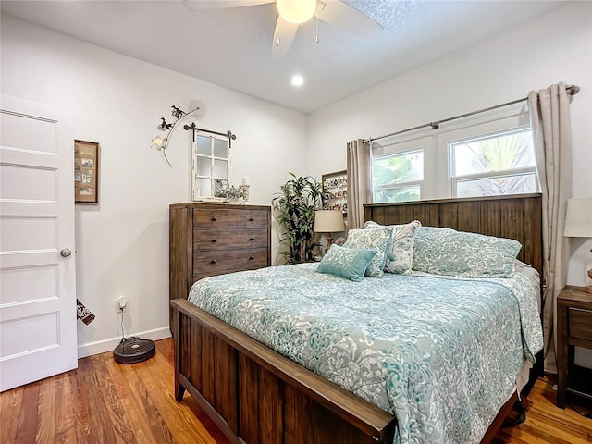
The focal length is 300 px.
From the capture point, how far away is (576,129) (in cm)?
228

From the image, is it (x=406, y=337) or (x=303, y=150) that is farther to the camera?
(x=303, y=150)

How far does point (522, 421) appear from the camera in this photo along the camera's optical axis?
69.6 inches

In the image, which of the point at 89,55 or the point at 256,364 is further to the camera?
the point at 89,55

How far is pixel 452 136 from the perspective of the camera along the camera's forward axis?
300 cm

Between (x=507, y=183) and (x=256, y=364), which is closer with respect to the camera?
(x=256, y=364)

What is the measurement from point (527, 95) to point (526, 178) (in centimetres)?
69

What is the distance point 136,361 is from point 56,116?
2131mm

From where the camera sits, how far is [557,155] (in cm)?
226

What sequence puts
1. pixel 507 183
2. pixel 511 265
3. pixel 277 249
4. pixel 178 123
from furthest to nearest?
pixel 277 249, pixel 178 123, pixel 507 183, pixel 511 265

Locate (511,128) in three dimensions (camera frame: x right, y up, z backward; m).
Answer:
(1.89, 0.83, -2.62)

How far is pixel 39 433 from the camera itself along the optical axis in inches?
66.6

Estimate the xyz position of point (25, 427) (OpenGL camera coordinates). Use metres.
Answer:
(-1.58, -1.20, -1.74)

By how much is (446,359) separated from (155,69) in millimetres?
3581

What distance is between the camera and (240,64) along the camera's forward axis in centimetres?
312

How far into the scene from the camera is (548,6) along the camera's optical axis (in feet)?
7.62

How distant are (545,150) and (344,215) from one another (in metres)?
2.17

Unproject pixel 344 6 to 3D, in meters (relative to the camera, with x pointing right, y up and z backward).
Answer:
(0.29, 1.28, -1.76)

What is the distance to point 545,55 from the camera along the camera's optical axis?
2.43 meters

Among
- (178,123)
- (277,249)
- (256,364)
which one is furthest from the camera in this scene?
(277,249)

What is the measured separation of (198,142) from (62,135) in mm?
1290

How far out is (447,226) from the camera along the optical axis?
111 inches

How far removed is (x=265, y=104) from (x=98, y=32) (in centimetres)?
198
